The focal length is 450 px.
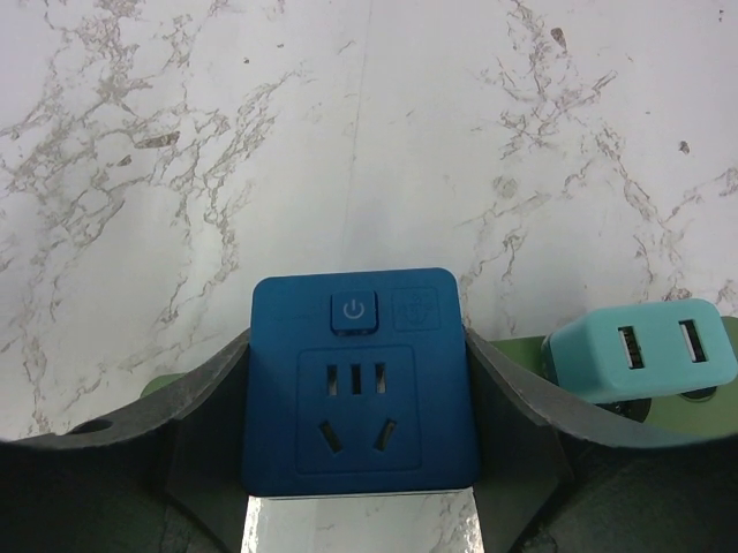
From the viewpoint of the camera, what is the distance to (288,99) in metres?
0.258

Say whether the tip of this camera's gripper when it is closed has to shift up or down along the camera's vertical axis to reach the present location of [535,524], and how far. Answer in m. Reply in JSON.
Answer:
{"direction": "down", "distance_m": 0.023}

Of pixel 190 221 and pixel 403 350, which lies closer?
pixel 403 350

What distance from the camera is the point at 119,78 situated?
270 millimetres

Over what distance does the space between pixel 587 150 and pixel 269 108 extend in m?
0.176

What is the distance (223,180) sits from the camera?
24.4cm

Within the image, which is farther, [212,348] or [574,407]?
[212,348]

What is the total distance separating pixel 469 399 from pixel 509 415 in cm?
2.3

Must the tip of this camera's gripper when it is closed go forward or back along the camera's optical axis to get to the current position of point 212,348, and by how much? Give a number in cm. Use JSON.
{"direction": "forward", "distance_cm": 6.6}

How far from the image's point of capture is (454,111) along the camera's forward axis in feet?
0.819

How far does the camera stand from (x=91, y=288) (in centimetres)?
22.8

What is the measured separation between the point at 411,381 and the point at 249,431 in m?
0.043

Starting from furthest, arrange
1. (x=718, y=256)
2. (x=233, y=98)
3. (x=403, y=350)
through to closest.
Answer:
(x=233, y=98) > (x=718, y=256) > (x=403, y=350)

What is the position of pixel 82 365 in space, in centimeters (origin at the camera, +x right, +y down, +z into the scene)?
(-13.8, 4.3, 21.6)

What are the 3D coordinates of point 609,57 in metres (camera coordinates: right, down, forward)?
(0.139, -0.126, 0.255)

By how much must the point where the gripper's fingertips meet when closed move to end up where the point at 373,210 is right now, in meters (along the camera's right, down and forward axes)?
(0.005, -0.055, 0.084)

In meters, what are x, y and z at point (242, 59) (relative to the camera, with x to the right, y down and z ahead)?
(-0.075, -0.132, 0.270)

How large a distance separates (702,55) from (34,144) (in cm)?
38.6

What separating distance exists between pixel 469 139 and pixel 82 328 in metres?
0.222

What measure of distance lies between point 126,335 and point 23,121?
155mm

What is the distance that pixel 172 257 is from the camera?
0.231 metres

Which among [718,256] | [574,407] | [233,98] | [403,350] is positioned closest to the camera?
[574,407]

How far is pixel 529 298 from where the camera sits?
0.214 m

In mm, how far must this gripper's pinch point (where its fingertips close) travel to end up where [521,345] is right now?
83

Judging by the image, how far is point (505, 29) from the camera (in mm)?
266

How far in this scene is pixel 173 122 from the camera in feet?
0.846

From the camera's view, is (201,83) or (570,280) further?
(201,83)
